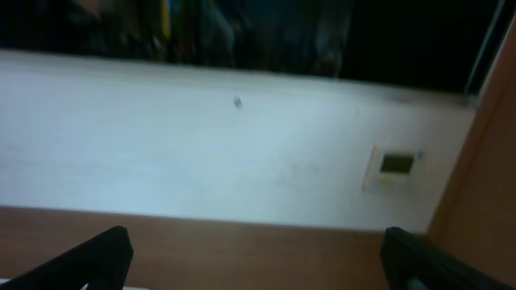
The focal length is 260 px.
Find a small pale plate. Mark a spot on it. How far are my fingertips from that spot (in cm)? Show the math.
Where the fingertips would meet: at (255, 240), depth ≈ 9.5 cm
Small pale plate: at (396, 165), depth ≈ 65.1 cm
Ahead = object depth - fingertip depth = 65.1 - 9.5 = 55.6 cm
Right of the fingertips ≈ 35.2 cm
Down from the fingertips ≈ 1.9 cm
Straight-line distance = √(ahead² + right² + down²) = √(55.6² + 35.2² + 1.9²) = 65.8 cm
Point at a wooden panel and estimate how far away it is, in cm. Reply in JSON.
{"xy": [493, 185], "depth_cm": 56.0}
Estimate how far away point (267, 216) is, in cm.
71.7
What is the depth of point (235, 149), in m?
0.639
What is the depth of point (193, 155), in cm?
64.4
